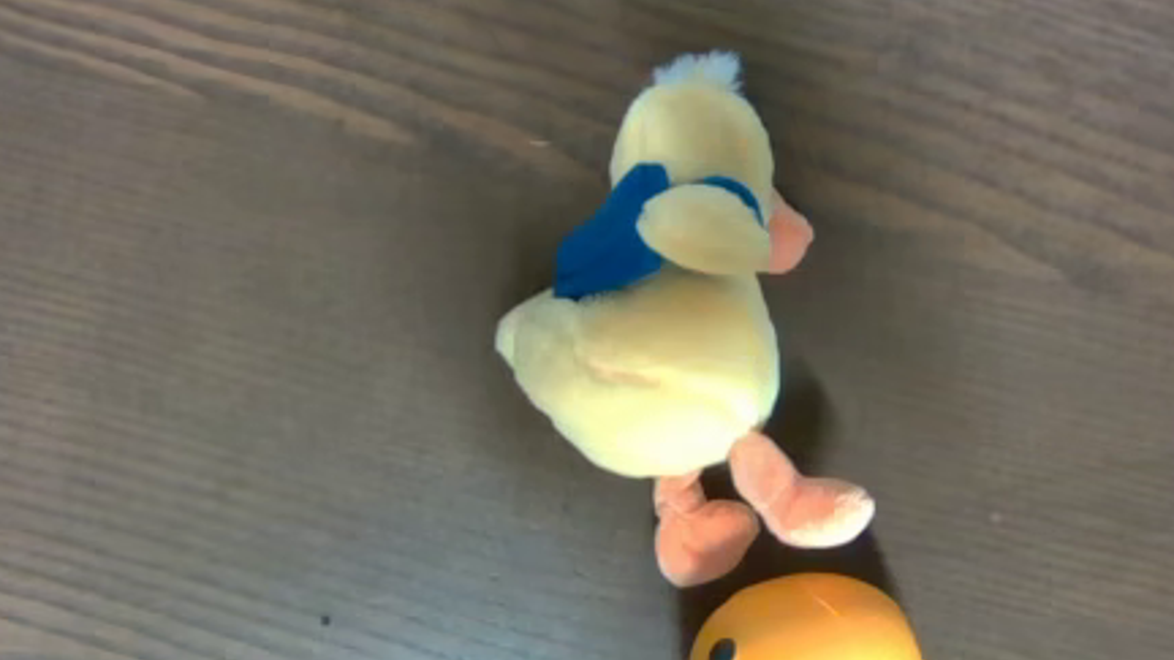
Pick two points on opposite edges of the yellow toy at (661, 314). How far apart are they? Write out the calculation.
Actual span: about 13.1 cm
Edge pixels: (615, 143), (730, 568)
Span in the image = sqrt((730 - 615)^2 + (568 - 143)^2) = 440 px
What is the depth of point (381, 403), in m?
0.280
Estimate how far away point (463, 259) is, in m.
0.287
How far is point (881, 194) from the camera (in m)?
0.297
